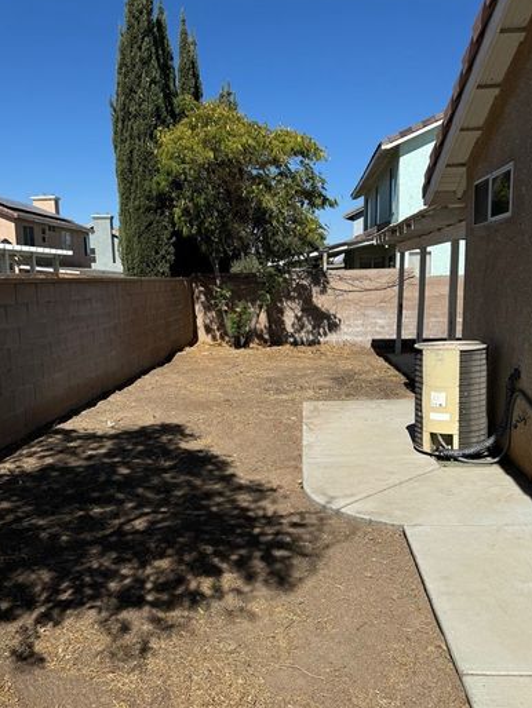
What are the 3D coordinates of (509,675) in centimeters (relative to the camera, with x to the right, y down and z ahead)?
(110, 146, 284)

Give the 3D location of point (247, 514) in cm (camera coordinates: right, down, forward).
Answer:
(-15, 128, 500)

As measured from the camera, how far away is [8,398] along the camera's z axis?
281 inches

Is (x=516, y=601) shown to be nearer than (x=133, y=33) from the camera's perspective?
Yes

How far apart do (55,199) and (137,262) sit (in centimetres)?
3596

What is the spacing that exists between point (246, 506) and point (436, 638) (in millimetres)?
2249

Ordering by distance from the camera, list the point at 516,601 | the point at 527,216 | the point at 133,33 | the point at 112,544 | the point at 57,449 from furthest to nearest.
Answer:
the point at 133,33 → the point at 57,449 → the point at 527,216 → the point at 112,544 → the point at 516,601

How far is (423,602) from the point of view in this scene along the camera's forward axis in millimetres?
3574

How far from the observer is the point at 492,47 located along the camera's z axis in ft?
18.0

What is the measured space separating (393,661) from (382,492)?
7.44 feet

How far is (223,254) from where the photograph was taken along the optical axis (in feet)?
56.4

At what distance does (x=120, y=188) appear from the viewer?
17873mm

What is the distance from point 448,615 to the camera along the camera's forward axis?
3357 millimetres

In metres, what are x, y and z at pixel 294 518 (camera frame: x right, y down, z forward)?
(0.22, 1.28, 4.89)

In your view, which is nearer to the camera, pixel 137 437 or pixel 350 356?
pixel 137 437

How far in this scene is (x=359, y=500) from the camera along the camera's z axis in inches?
199

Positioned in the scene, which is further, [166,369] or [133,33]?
[133,33]

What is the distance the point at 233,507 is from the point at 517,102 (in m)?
4.29

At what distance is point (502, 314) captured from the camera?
20.1 ft

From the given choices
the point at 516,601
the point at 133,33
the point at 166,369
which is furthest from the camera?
the point at 133,33

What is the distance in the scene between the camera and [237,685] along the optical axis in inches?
113

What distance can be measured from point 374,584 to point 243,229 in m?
13.7

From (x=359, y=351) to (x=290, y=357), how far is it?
2.17m
